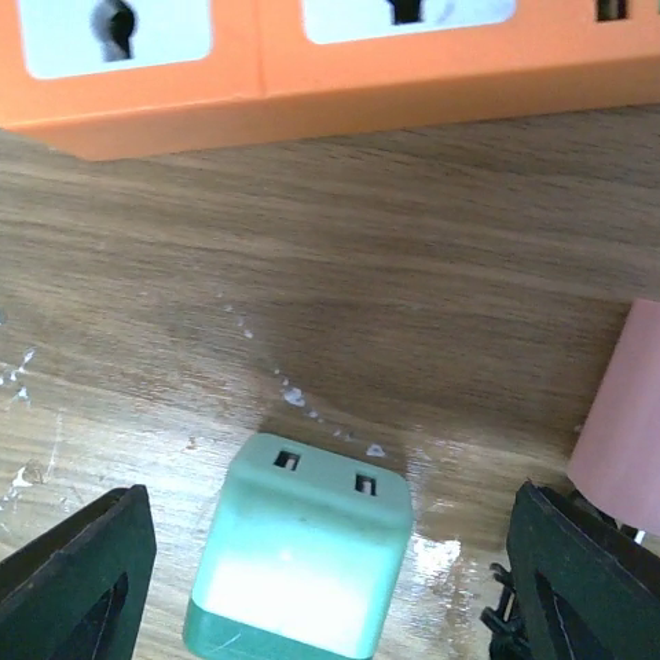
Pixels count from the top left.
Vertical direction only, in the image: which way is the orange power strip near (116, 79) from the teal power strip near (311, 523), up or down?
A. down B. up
B.
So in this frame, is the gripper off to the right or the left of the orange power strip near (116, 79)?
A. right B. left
A.
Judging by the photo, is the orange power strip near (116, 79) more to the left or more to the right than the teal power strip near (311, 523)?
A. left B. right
A.
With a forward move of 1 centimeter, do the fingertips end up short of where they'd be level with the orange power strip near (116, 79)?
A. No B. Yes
B.
